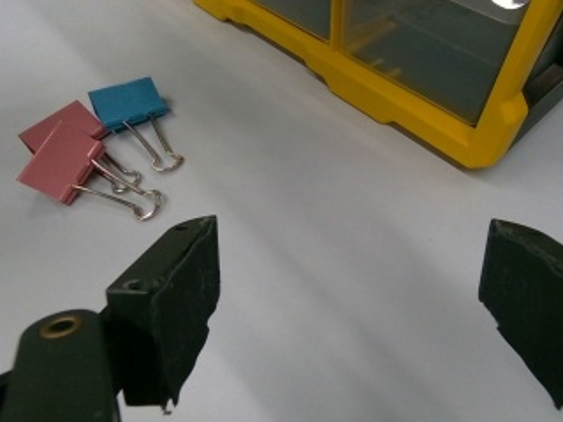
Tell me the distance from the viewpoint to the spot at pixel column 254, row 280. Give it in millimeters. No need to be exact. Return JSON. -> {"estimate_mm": 197}
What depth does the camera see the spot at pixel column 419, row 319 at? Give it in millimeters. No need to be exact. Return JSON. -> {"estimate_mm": 176}
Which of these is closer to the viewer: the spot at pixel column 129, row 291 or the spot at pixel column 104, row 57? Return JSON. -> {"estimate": "spot at pixel column 129, row 291"}
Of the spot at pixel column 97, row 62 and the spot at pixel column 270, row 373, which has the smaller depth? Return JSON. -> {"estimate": "spot at pixel column 270, row 373"}
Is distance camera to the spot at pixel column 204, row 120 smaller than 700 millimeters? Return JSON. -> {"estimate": true}
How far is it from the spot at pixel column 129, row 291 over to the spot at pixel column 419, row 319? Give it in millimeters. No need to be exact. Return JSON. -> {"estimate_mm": 147}
